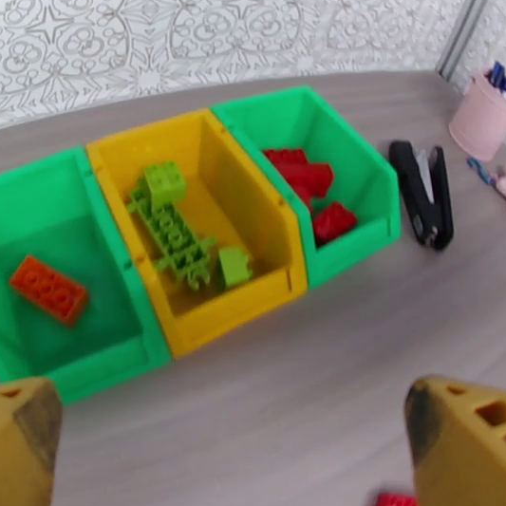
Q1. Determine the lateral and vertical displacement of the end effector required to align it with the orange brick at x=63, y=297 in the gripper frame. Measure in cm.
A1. 13.1 left, 10.9 down

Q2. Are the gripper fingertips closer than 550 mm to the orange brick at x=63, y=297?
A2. yes

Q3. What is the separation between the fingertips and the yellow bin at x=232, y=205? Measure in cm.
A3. 27.9

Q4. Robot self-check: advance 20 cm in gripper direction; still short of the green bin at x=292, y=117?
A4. yes

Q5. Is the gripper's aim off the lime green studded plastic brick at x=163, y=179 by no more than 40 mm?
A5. no

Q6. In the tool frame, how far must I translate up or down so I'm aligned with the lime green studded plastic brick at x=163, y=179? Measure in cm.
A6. 4.6 down

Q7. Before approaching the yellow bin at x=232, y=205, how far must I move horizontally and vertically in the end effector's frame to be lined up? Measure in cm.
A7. 0.6 right, 7.4 down

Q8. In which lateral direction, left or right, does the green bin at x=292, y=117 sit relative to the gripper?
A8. right

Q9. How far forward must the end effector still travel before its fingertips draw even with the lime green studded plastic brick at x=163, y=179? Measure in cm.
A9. 26.3

